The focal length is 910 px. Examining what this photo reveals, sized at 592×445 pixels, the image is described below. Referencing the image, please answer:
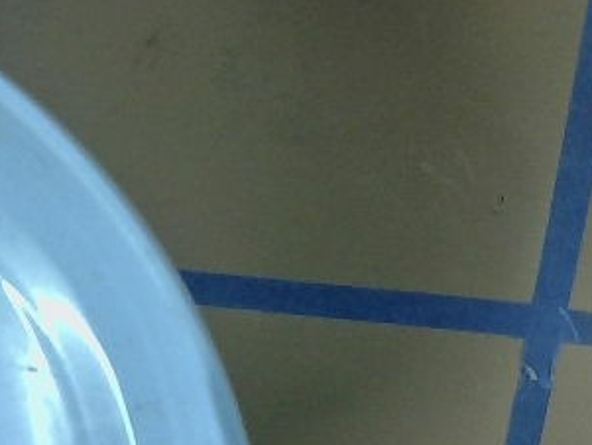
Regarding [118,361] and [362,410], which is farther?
[362,410]

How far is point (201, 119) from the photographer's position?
0.796ft

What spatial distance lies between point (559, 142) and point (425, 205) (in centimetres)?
3.8

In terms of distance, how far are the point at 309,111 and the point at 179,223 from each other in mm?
46

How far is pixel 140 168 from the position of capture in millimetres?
245

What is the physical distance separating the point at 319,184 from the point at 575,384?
92mm

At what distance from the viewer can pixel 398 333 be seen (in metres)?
0.261

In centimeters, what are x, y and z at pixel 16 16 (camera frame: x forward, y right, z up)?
(23.3, -7.3, 5.4)

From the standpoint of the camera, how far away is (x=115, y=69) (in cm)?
23.8

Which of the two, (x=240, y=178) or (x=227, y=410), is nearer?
(x=227, y=410)

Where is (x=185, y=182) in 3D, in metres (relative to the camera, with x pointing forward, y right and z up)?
(0.247, -0.030, 0.011)

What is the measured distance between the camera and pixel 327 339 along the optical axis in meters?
0.260

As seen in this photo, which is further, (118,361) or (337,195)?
(337,195)

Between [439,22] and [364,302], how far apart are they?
0.253ft

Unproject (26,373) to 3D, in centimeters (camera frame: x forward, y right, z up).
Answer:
(16.3, -4.9, -2.8)

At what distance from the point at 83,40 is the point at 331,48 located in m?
0.065

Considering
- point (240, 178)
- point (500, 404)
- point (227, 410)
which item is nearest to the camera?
point (227, 410)

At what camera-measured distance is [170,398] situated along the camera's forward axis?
157mm

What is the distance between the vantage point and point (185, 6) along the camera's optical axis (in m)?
0.235

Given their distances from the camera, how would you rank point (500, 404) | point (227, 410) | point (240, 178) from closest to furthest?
point (227, 410) < point (240, 178) < point (500, 404)

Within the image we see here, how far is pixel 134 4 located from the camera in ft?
0.769

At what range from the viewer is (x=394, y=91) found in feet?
0.800

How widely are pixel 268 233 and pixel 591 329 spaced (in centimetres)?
9.3
